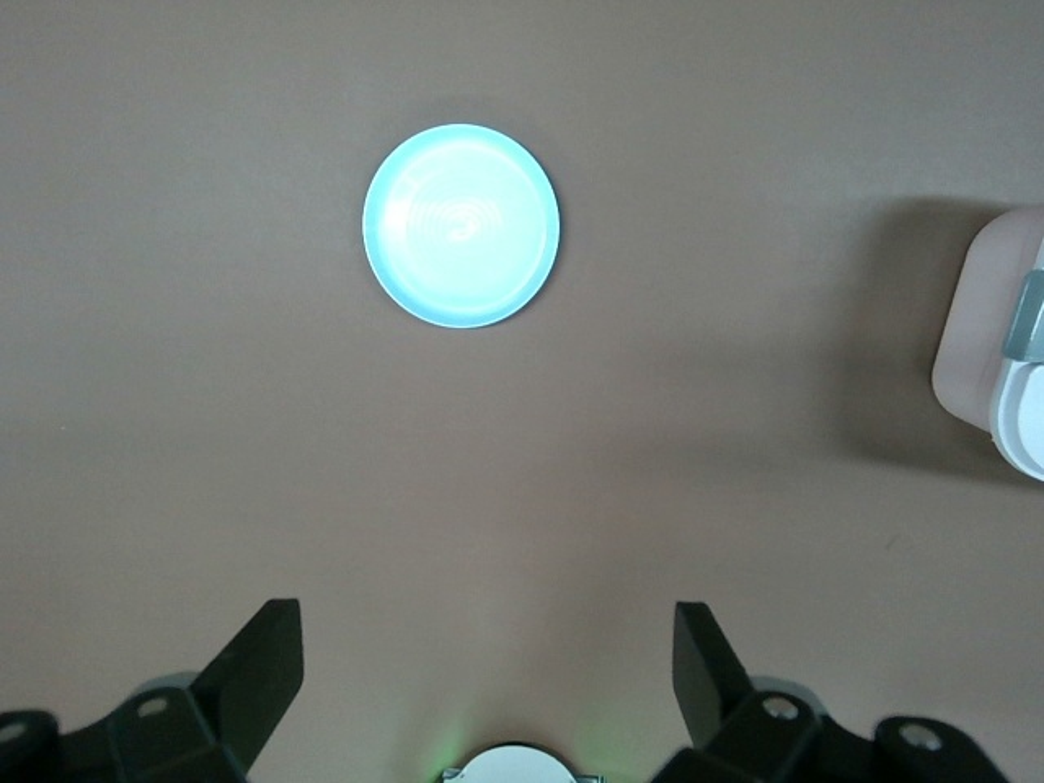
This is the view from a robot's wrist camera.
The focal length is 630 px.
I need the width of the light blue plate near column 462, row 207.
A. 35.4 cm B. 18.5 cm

B

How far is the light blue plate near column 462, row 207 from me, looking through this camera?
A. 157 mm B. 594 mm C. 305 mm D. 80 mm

B

